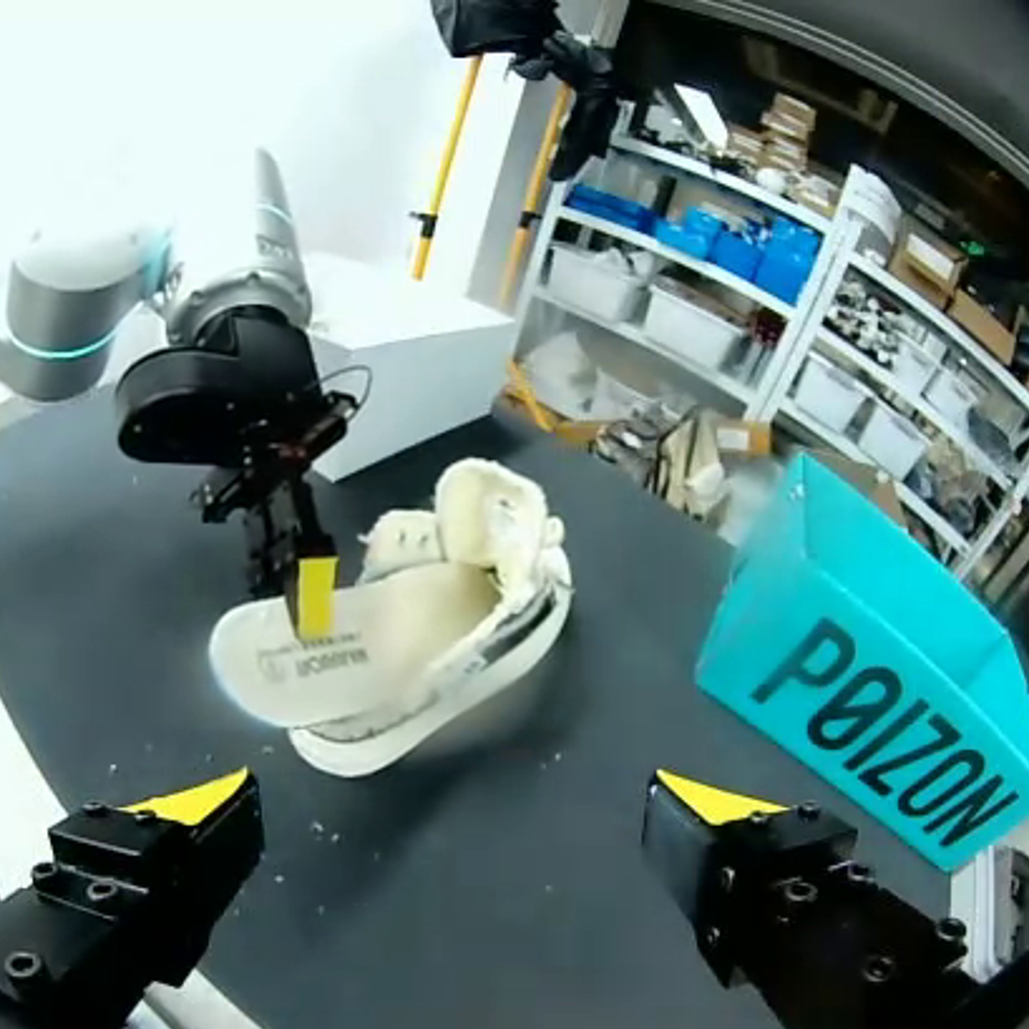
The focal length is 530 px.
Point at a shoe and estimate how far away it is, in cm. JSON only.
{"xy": [459, 605], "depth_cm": 33.9}
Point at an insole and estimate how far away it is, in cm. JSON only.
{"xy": [396, 622], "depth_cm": 30.1}
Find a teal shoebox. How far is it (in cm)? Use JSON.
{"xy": [849, 647], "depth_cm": 32.2}
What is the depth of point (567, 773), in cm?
34.2
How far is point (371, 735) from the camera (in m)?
0.28
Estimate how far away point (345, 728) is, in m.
0.27
